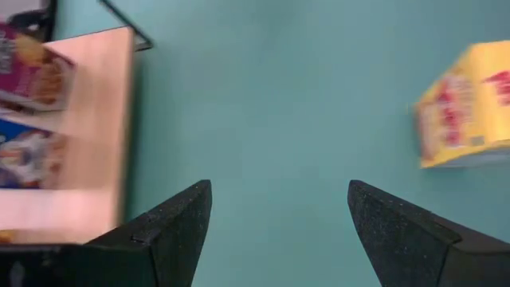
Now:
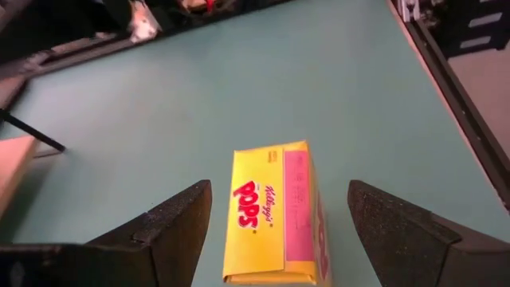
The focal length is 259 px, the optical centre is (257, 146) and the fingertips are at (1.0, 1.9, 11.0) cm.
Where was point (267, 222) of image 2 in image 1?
out of view
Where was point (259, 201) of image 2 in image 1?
out of view
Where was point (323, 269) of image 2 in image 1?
out of view
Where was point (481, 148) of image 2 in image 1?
out of view
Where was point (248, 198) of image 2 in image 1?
[508, 82]
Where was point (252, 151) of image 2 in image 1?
[499, 43]
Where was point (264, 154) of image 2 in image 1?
out of view
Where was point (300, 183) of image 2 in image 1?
out of view
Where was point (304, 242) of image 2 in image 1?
out of view
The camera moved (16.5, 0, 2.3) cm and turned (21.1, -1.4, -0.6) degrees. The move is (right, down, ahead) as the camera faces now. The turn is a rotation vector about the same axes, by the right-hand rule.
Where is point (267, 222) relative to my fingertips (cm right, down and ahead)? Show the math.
Same point in image 1: out of view, so can't triangulate
Estimated depth ≈ 12.1 cm
Right of the camera = (x - centre x) × depth / focal length = (267 - 257) × 12.1 / 259 = 0.5 cm
Down from the camera = (y - centre y) × depth / focal length = (222 - 146) × 12.1 / 259 = 3.6 cm
From the fingertips = (right, down, depth) - fingertips = (0.5, 3.6, 12.1) - (1.0, 1.9, 11.0) = (-0.5, 1.7, 1.1) cm
Between the fingers? no
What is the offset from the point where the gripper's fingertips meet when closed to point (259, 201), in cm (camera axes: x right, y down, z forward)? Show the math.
Same point in image 1: out of view, so can't triangulate
Estimated depth ≈ 12.8 cm
Right of the camera = (x - centre x) × depth / focal length = (259 - 257) × 12.8 / 259 = 0.1 cm
Down from the camera = (y - centre y) × depth / focal length = (201 - 146) × 12.8 / 259 = 2.7 cm
From the fingertips = (right, down, depth) - fingertips = (0.1, 2.7, 12.8) - (1.0, 1.9, 11.0) = (-0.9, 0.8, 1.8) cm
Between the fingers? maybe
